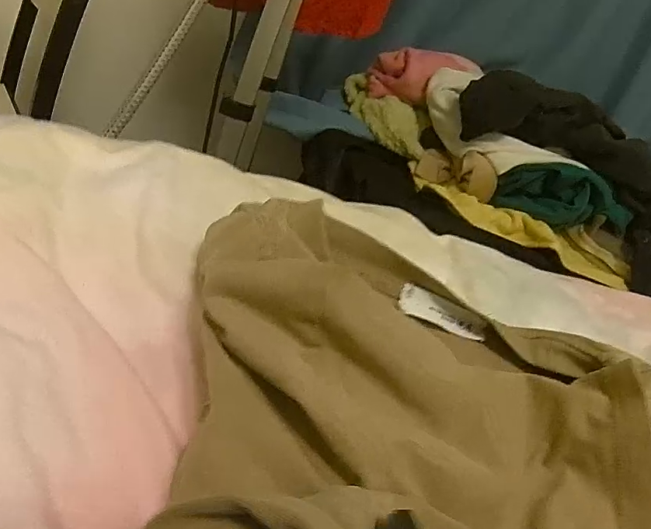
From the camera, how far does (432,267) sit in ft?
1.290

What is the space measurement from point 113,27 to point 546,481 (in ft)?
4.711

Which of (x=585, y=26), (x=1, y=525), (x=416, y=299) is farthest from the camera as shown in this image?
(x=585, y=26)

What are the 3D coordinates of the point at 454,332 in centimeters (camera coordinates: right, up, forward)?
(7.0, -3.6, 30.6)

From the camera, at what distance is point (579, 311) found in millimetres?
424

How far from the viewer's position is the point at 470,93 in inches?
38.71

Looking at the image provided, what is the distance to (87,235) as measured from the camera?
0.274 metres

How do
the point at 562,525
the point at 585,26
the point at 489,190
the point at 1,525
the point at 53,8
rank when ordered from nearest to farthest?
the point at 1,525 → the point at 562,525 → the point at 53,8 → the point at 489,190 → the point at 585,26

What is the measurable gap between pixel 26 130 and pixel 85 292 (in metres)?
0.154

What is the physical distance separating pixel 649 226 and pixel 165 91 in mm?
1101

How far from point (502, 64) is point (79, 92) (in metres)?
1.059

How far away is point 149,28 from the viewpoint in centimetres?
131.7

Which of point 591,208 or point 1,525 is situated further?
point 591,208

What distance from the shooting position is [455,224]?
0.932m

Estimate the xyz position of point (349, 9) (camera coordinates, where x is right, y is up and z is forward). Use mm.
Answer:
(35, 442, 922)

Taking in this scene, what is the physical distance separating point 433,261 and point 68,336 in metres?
0.256

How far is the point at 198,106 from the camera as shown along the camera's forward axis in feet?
4.296

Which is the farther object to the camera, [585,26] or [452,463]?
[585,26]

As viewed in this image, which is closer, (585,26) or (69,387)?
(69,387)

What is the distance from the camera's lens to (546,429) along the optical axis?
243mm

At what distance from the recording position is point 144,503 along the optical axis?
7.00 inches

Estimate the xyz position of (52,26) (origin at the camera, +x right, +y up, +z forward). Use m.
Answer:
(-0.428, 0.396, 0.787)

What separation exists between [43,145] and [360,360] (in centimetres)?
24.9
